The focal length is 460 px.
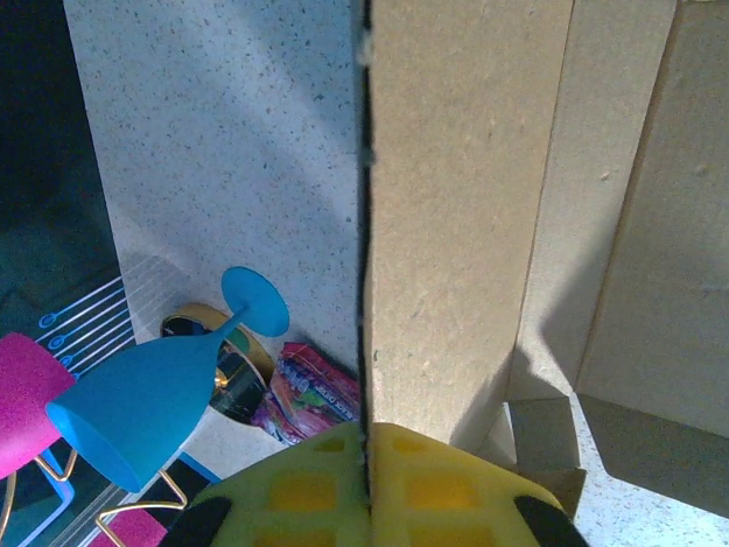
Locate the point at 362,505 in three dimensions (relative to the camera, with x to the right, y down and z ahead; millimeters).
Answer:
(0, 32, 62)

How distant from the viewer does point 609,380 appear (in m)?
0.234

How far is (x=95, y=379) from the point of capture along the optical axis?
29.0cm

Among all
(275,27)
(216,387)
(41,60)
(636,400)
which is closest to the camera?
(636,400)

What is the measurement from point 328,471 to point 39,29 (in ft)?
1.285

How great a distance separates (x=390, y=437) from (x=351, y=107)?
0.213 meters

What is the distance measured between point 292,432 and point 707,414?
1.029 ft

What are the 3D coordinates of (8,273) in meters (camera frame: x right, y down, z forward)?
(-0.309, 0.000, 0.392)

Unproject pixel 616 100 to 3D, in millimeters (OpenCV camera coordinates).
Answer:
(98, -67, 177)

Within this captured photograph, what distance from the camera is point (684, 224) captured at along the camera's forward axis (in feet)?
0.607

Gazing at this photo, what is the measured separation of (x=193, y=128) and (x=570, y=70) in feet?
0.837

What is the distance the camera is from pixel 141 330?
1.856ft

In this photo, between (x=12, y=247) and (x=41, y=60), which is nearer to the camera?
(x=41, y=60)

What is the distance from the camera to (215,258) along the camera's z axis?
0.402 m

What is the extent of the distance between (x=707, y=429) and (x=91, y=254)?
0.516 meters

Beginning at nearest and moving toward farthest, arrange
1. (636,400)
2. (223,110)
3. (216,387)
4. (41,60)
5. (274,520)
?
(274,520), (636,400), (223,110), (41,60), (216,387)

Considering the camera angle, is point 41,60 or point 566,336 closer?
point 566,336

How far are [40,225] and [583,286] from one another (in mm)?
430

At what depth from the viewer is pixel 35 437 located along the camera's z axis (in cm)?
30.8

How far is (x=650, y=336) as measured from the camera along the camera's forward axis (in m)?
0.213

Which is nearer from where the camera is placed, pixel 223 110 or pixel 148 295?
pixel 223 110

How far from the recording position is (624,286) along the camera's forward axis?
0.209m

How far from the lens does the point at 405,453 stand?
77 millimetres
